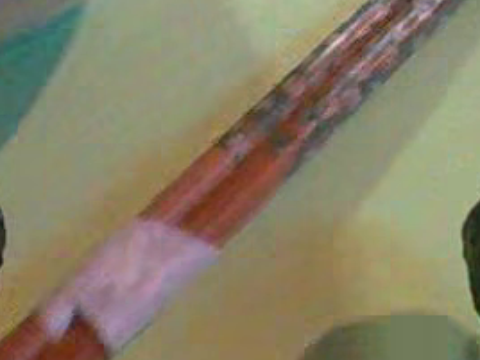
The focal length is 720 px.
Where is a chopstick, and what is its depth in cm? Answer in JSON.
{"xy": [56, 351], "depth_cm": 10.5}
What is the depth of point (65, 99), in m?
0.139
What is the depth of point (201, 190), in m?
0.117
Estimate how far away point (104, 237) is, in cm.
12.6
